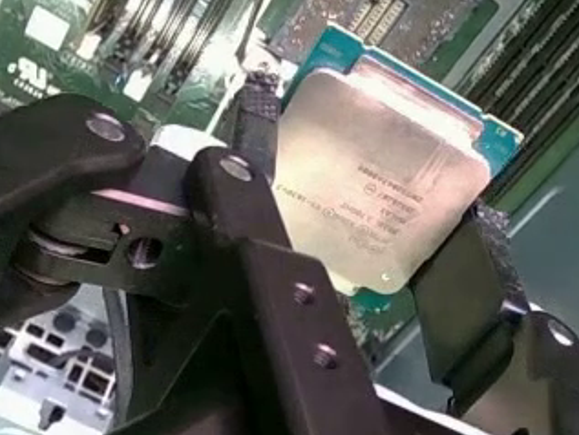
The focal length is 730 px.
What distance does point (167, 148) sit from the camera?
0.388ft

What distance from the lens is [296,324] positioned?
0.080 m

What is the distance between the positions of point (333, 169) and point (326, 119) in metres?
0.010

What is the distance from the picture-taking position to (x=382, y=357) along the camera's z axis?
12.73 inches

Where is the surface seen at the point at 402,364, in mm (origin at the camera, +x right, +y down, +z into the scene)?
(49, 63, 308)

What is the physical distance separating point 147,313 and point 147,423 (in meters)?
0.039

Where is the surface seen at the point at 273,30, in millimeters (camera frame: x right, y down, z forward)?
(-6, -65, 252)

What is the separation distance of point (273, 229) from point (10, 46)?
20.2cm

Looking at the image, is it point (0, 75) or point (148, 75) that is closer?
point (148, 75)

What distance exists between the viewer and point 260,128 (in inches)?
5.11

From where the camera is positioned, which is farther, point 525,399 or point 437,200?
point 437,200

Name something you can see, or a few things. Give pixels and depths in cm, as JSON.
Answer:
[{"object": "cpu", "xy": [384, 165], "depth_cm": 14.1}]

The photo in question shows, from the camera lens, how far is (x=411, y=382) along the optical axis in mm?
294

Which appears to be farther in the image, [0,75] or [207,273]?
[0,75]

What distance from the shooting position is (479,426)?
110mm

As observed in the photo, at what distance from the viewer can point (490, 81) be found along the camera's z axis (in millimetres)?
255

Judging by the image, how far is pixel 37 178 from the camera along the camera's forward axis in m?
0.088
